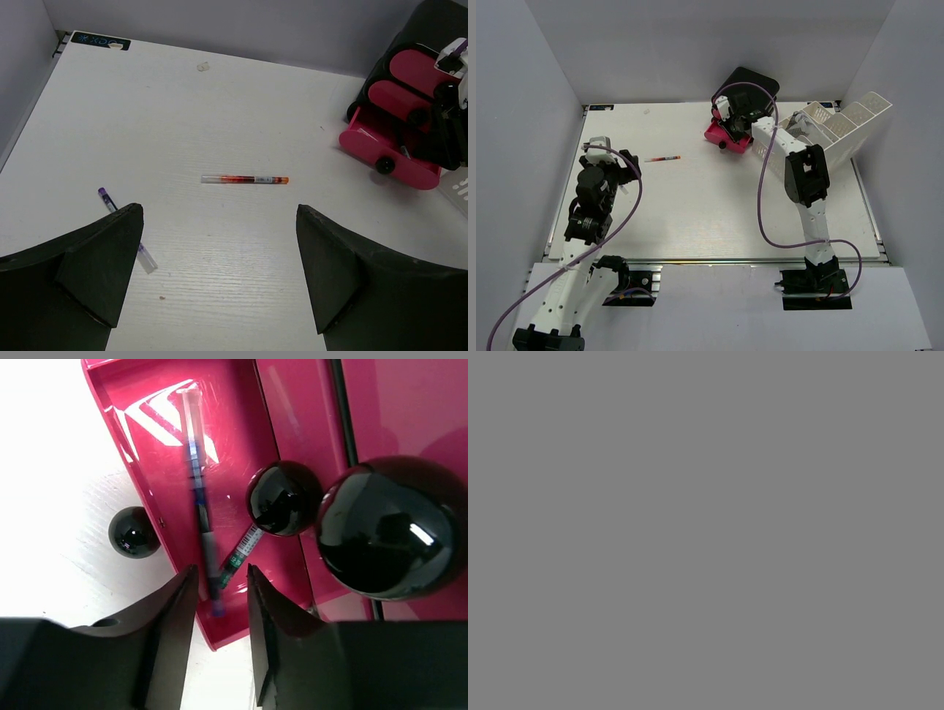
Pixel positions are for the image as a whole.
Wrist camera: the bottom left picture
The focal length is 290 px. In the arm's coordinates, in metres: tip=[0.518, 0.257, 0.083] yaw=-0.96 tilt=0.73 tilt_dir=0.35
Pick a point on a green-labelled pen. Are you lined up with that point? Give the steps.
Green-labelled pen: at (241, 549)
Where the gripper would land, going straight down: (208, 549)
Error right in the picture ≈ 0.022 m
Error up in the picture ≈ 0.000 m
Picture right, in the arm's axes = (cos(yaw), sin(yaw)) = (cos(-0.96), sin(-0.96)) = (0.574, -0.819)
Picture up, in the arm's axes = (-sin(yaw), cos(yaw)) = (0.819, 0.574)
Move = error right × picture right + error up × picture up = 0.022 × (0.574, -0.819) + 0.000 × (0.819, 0.574) = (0.013, -0.018) m
New position = tip + move = (0.518, 0.257) + (0.013, -0.018) = (0.531, 0.239) m
Distance to move = √(0.013² + (-0.018)²) = 0.022 m
Lined up (within 0.02 m)? 0.022 ≥ 0.02, so no
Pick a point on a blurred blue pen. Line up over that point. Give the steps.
Blurred blue pen: at (197, 483)
Where the gripper would land, going straight down: (208, 549)
Error right in the picture ≈ -0.006 m
Error up in the picture ≈ 0.044 m
Picture right, in the arm's axes = (cos(yaw), sin(yaw)) = (cos(-0.96), sin(-0.96)) = (0.574, -0.819)
Picture up, in the arm's axes = (-sin(yaw), cos(yaw)) = (0.819, 0.574)
Move = error right × picture right + error up × picture up = -0.006 × (0.574, -0.819) + 0.044 × (0.819, 0.574) = (0.033, 0.030) m
New position = tip + move = (0.518, 0.257) + (0.033, 0.030) = (0.551, 0.287) m
Distance to move = √(0.033² + 0.030²) = 0.045 m
Already lined up (within 0.02 m)? 0.045 ≥ 0.02, so no
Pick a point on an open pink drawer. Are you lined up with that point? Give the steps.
Open pink drawer: at (147, 469)
Where the gripper would land, going straight down: (208, 549)
Error right in the picture ≈ -0.037 m
Error up in the picture ≈ 0.053 m
Picture right, in the arm's axes = (cos(yaw), sin(yaw)) = (cos(-0.96), sin(-0.96)) = (0.574, -0.819)
Picture up, in the arm's axes = (-sin(yaw), cos(yaw)) = (0.819, 0.574)
Move = error right × picture right + error up × picture up = -0.037 × (0.574, -0.819) + 0.053 × (0.819, 0.574) = (0.022, 0.061) m
New position = tip + move = (0.518, 0.257) + (0.022, 0.061) = (0.540, 0.318) m
Distance to move = √(0.022² + 0.061²) = 0.065 m
Lined up (within 0.02 m)? 0.065 ≥ 0.02, so no
